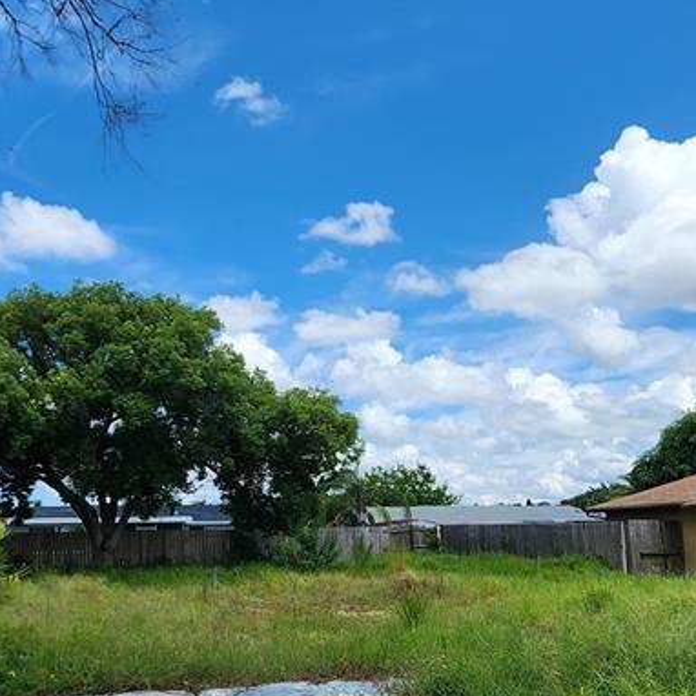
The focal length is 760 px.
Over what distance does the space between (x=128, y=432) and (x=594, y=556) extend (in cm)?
1233

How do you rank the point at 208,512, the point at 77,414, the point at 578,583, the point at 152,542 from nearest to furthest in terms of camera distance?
the point at 578,583 < the point at 77,414 < the point at 152,542 < the point at 208,512

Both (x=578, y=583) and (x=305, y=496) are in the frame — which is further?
(x=305, y=496)

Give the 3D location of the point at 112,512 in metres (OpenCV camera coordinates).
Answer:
(-6.92, 4.86, 21.18)

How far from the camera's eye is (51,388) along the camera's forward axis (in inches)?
728

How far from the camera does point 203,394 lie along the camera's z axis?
20.1 metres

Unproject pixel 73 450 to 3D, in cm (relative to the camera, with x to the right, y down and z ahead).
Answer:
(-731, 277, 1932)

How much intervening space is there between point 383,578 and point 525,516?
976 inches

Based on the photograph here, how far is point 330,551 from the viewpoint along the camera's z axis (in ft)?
66.8

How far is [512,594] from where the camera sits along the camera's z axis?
11324mm

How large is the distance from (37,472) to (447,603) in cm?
1445

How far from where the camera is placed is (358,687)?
5.95 meters

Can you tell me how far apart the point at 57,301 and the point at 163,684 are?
16195 mm

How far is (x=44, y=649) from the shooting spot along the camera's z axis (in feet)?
20.7

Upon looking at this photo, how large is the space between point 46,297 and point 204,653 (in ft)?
52.9

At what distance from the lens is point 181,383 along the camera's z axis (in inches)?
757

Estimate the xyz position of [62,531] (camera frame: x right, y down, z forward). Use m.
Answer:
(-9.12, 5.88, 22.89)

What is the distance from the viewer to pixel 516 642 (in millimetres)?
6111

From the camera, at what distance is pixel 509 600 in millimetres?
10301

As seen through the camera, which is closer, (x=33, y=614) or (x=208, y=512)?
(x=33, y=614)

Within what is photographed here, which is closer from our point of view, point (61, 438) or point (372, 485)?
point (61, 438)

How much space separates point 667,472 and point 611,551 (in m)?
22.9

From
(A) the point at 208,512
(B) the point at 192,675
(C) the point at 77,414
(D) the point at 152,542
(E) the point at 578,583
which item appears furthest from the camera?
(A) the point at 208,512
